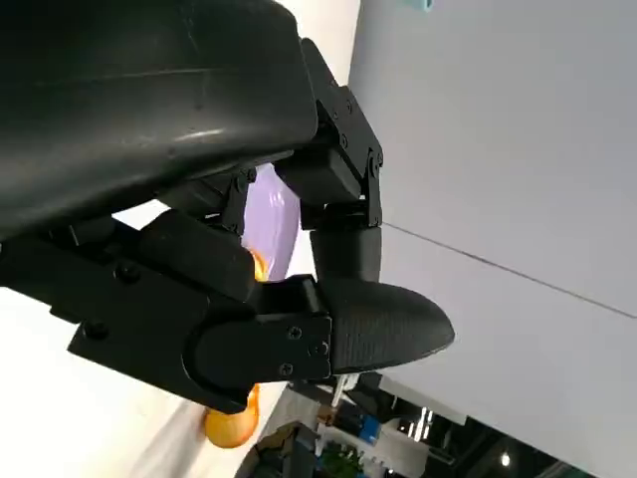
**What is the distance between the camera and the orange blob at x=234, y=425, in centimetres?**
40.7 cm from the camera.

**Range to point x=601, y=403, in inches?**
22.3 in from the camera.

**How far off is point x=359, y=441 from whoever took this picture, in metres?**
Point x=359, y=441 sits about 3.326 m away.

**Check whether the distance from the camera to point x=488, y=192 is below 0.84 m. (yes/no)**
yes

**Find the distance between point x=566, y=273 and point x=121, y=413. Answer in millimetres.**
That's roughly 489 mm.

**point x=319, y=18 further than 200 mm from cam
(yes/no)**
yes

